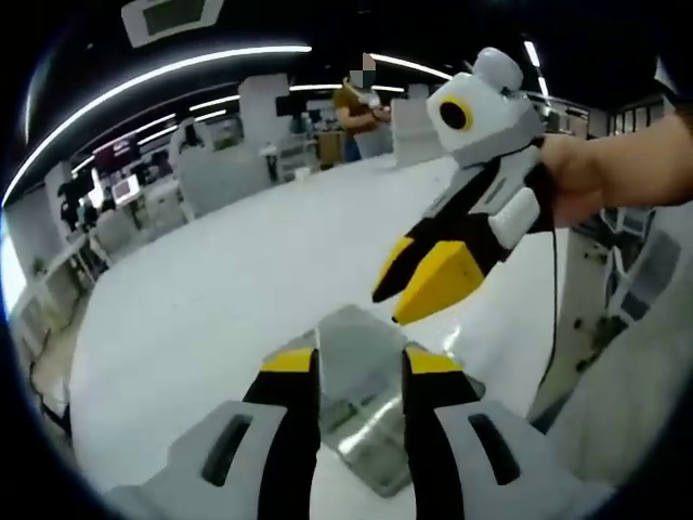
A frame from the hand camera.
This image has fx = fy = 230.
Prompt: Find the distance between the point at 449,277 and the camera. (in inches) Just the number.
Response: 4.1

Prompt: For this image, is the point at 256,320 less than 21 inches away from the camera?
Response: yep

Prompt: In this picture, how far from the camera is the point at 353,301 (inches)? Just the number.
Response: 15.4

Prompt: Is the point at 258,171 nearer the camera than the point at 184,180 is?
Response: nope

